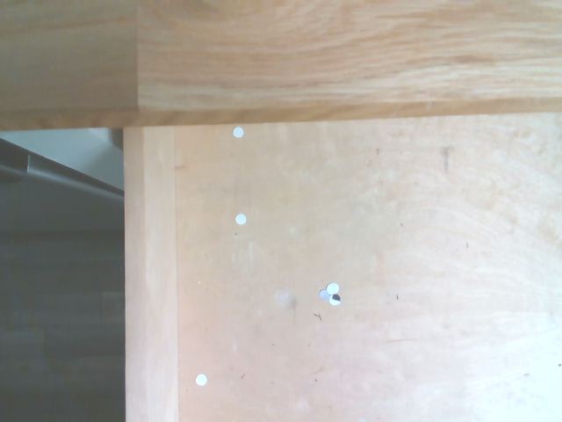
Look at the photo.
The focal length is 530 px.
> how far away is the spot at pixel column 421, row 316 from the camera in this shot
0.393 metres
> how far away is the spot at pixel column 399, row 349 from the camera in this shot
0.392 metres
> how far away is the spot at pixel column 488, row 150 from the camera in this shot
0.395 metres
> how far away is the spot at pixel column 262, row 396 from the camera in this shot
0.390 metres
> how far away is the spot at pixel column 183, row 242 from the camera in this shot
0.394 metres
